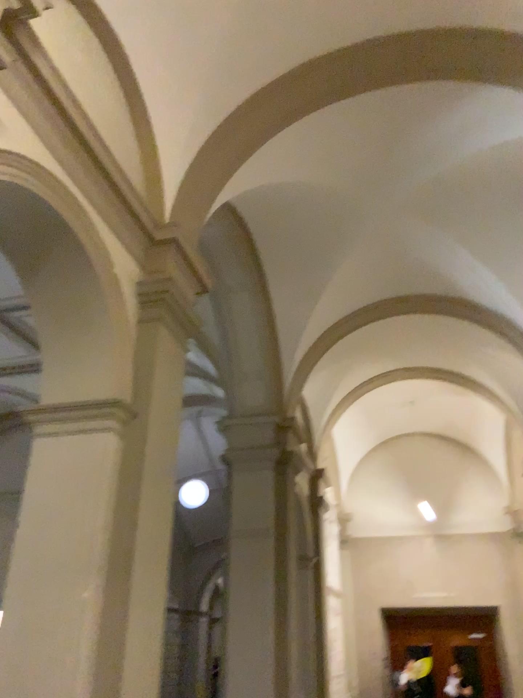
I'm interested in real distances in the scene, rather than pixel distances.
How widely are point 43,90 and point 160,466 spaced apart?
8.13ft

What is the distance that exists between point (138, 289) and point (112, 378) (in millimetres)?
721

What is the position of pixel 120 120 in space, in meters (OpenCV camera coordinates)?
(-1.11, -1.77, 4.55)

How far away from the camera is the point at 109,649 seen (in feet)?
11.1

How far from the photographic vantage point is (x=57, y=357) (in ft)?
13.4

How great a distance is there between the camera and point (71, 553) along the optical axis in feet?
11.5

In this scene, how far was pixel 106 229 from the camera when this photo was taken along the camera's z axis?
13.2 feet

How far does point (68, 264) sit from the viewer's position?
3.86 meters

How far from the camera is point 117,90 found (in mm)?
4547

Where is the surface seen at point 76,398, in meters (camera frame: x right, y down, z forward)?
(-1.28, 0.35, 4.02)

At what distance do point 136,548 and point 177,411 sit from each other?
42.5 inches

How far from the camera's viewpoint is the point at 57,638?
10.8 ft

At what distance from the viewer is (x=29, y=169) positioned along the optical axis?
3260mm

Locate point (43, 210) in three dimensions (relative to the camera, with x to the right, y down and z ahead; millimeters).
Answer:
(-1295, -811, 3455)

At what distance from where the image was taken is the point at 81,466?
3.76 meters
